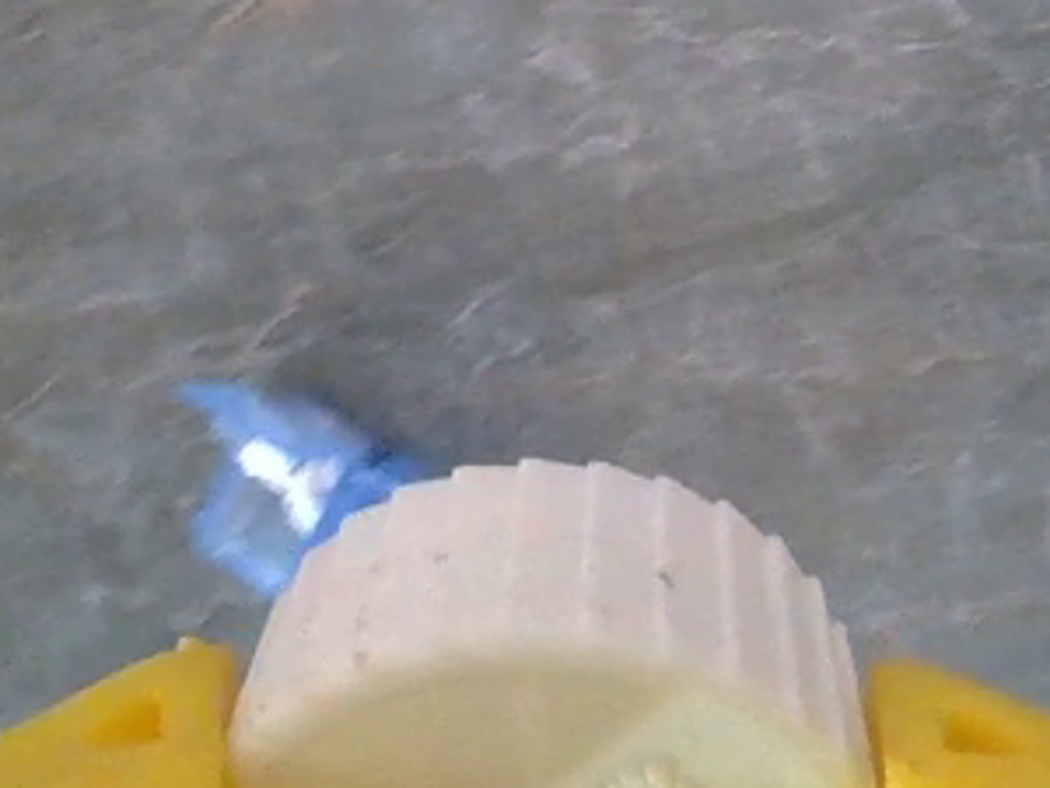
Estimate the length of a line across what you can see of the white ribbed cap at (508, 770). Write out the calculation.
True size ≈ 3.6 cm
Edges: (236, 770), (866, 770)
Apparent size = 866 - 236 = 630 px
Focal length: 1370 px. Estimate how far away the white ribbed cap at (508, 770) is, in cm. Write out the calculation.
Distance from the camera = focal length * true size / apparent size = 1370 * 3.6 / 630 = 7.8 cm
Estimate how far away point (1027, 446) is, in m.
0.27
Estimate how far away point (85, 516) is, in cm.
34.3
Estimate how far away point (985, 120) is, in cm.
26.7
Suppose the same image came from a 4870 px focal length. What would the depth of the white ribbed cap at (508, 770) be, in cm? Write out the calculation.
Distance from the camera = focal length * true size / apparent size = 4870 * 3.6 / 630 = 27.8 cm
